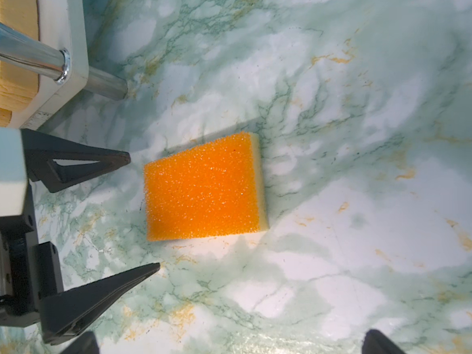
What width must the gripper clear to close on the grainy orange sponge (mm)? A rough figure will do.
~67 mm

